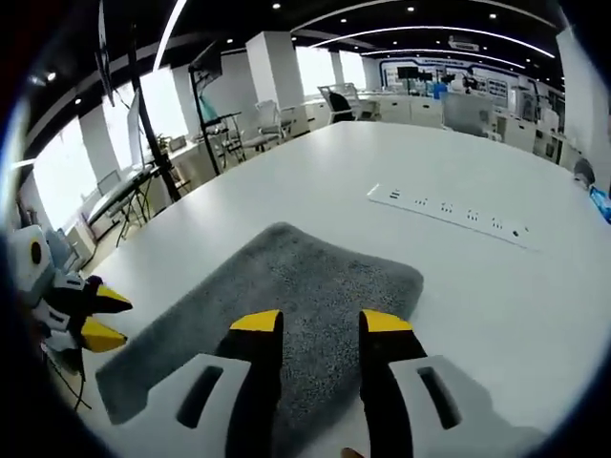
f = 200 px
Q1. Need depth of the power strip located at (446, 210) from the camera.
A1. 24 centimetres

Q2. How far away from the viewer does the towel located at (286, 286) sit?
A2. 17 centimetres

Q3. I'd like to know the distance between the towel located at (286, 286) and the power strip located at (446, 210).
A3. 24 centimetres

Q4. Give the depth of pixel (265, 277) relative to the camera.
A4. 19 centimetres

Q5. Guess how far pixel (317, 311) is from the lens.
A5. 15 centimetres

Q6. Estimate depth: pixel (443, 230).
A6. 22 centimetres

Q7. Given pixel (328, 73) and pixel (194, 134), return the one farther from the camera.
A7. pixel (328, 73)

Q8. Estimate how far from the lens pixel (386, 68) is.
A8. 507 centimetres

